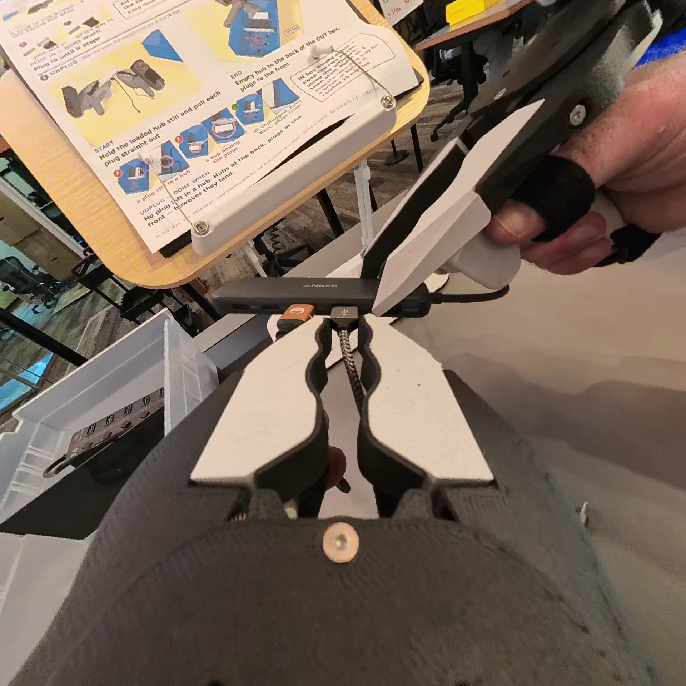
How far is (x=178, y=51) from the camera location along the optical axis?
253 mm

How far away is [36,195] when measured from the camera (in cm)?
475.2

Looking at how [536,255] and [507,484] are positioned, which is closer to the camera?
[507,484]

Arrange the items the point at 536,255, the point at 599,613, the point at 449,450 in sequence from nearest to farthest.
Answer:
the point at 599,613 < the point at 449,450 < the point at 536,255

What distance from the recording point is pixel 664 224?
147 mm

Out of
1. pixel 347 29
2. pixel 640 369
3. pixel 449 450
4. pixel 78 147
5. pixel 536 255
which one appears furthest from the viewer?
pixel 347 29

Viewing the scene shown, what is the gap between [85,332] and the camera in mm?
3218

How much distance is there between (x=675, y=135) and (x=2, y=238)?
6722 millimetres

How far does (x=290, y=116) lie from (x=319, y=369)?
255 mm

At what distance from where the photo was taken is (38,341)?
1.262 meters

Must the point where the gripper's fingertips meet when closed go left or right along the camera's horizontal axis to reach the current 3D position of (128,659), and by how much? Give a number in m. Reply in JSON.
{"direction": "left", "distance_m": 0.029}

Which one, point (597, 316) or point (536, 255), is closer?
point (536, 255)

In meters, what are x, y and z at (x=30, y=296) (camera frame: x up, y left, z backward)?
(0.788, 5.324, -4.904)

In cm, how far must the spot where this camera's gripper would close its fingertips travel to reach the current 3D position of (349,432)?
14.9

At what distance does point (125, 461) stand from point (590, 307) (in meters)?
0.444

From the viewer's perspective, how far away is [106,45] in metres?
0.248

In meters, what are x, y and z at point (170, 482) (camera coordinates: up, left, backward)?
(-0.030, 0.037, -0.062)

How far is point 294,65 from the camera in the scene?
0.263 metres

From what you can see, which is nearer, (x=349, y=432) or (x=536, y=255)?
(x=536, y=255)

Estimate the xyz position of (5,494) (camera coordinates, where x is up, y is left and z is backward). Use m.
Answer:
(-0.146, 0.325, -0.277)

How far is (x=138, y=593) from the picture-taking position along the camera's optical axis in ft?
0.142

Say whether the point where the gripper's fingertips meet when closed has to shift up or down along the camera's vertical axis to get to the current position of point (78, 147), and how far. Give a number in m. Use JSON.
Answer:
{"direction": "up", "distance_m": 0.148}

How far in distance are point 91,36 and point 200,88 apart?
103mm

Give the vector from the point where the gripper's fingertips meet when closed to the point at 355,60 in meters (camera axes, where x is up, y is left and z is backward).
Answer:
(0.237, -0.010, -0.110)

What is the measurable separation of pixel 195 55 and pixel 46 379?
12.156 feet

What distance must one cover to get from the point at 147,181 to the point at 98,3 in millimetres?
188

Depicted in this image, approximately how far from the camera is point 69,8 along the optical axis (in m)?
0.263
